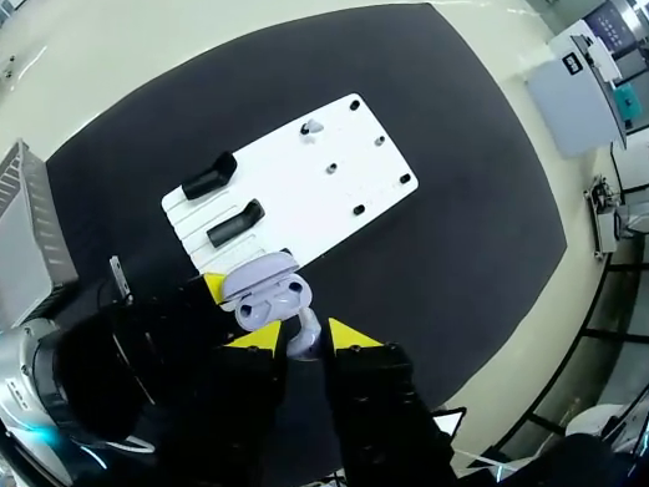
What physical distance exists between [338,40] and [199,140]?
0.273 meters

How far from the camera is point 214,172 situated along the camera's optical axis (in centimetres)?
26.0

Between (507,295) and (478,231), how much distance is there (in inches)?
5.39

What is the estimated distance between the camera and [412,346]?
0.331 m

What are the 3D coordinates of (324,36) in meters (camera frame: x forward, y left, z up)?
(0.328, -0.004, 0.331)

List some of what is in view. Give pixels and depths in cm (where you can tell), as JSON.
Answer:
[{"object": "case", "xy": [269, 290], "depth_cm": 15.3}, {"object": "earbud", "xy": [303, 331]}]

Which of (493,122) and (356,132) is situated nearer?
(356,132)

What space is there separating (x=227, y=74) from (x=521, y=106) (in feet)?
6.748

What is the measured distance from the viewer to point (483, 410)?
1.127 meters

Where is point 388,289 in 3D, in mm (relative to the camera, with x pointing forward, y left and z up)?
(326, -81, -59)

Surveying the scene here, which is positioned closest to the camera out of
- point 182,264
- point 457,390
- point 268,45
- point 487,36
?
point 182,264

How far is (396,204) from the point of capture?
334mm

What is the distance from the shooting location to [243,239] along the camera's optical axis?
287 mm

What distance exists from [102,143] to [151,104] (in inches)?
3.64

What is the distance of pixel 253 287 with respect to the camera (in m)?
0.147

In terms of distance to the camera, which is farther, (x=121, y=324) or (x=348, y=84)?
(x=348, y=84)

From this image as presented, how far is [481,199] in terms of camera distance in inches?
14.52

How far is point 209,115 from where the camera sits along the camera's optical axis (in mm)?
288
